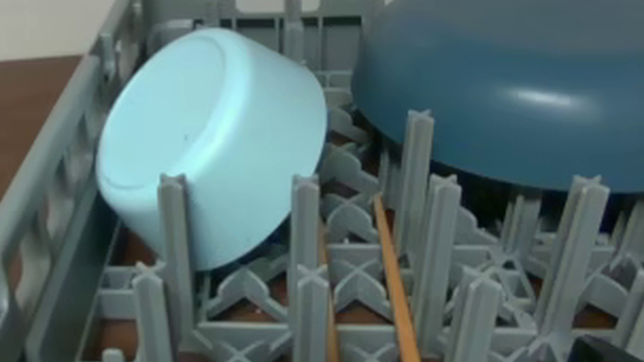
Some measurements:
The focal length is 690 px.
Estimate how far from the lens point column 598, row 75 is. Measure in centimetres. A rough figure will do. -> Roughly 32 centimetres.
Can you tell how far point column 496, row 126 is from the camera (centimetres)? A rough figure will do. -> Roughly 32 centimetres.
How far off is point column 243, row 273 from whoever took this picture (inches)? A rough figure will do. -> Roughly 13 inches.
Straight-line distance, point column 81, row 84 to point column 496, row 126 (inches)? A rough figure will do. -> Roughly 8 inches.
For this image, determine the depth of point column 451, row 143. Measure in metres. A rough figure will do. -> Roughly 0.33 metres.
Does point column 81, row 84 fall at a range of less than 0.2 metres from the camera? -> Nope.
